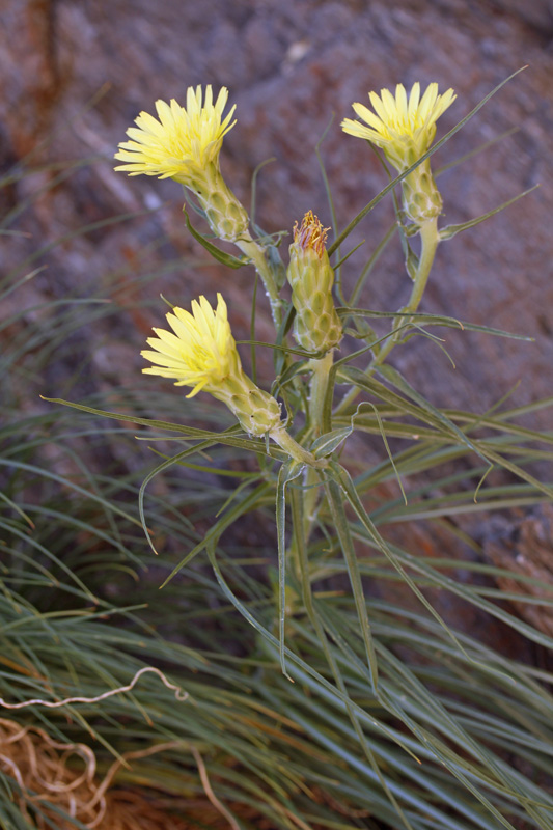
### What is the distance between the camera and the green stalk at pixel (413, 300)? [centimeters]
23.4

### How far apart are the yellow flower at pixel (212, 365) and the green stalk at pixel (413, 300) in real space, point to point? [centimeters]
6.7

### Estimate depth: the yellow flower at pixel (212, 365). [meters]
0.198

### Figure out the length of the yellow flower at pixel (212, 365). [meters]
0.041

